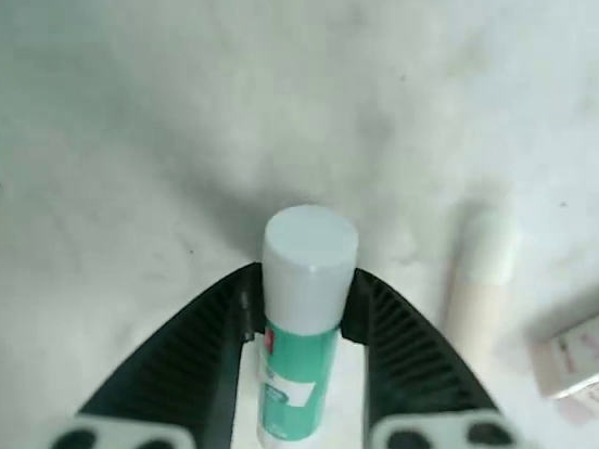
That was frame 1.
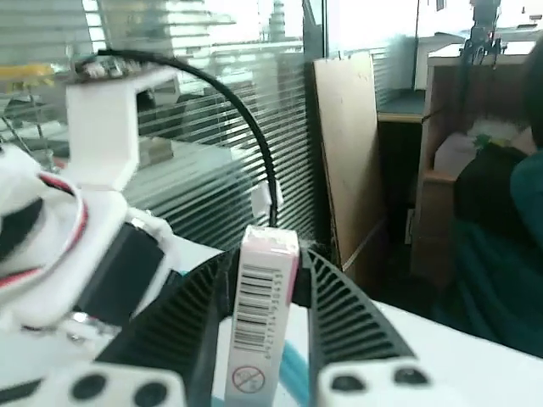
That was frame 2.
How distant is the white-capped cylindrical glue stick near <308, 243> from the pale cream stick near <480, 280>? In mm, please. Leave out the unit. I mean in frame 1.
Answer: 58
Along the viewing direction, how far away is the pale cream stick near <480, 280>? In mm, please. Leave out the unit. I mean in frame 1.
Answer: 146
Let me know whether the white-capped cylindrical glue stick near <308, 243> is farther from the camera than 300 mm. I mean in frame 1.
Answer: no
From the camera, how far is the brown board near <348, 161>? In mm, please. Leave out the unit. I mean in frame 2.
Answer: 1162
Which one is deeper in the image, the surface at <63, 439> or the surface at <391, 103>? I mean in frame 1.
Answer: surface at <391, 103>
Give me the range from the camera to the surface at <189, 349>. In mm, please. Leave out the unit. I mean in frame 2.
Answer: 87
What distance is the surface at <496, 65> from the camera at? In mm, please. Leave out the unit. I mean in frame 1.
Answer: 112
